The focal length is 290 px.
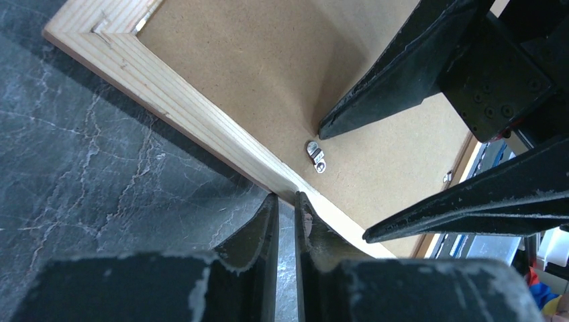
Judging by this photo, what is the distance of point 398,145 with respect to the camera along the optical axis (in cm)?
22.1

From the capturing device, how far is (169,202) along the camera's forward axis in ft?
0.416

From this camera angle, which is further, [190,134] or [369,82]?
[369,82]

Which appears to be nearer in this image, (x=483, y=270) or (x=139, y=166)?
(x=483, y=270)

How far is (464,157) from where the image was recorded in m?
0.310

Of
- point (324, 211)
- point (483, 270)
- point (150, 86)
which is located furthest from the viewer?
point (324, 211)

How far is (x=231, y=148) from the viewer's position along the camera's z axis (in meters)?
0.118

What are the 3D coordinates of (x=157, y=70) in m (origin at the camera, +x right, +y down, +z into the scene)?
(-0.045, -0.031, 0.098)

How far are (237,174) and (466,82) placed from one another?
0.126 meters

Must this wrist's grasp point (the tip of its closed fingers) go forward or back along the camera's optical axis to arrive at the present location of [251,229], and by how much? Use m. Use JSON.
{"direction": "back", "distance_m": 0.055}

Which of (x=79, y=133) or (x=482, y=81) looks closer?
(x=79, y=133)

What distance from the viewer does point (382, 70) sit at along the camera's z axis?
0.431 feet

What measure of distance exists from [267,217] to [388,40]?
142 millimetres

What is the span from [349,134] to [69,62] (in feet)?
0.461

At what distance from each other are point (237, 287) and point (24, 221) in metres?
0.098

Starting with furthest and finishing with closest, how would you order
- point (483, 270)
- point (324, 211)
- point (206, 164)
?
point (324, 211) > point (206, 164) > point (483, 270)

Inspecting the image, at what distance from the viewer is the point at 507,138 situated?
14.3cm

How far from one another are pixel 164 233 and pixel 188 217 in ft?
0.039

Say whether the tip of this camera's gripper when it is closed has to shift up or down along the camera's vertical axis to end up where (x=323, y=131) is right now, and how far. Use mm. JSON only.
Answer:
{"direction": "up", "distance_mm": 35}

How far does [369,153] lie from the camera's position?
0.652ft

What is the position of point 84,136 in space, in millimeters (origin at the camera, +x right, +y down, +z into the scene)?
(-72, -9, 101)

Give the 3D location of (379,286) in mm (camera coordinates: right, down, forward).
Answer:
(10, 13, 31)

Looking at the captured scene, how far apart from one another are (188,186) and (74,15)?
0.243 feet

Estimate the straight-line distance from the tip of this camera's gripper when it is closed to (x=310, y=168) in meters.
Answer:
0.026

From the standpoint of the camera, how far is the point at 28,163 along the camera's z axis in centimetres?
9.3

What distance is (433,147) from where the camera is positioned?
0.260m

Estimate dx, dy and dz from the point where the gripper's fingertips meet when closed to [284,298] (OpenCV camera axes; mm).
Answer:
(-1, 72, 42)
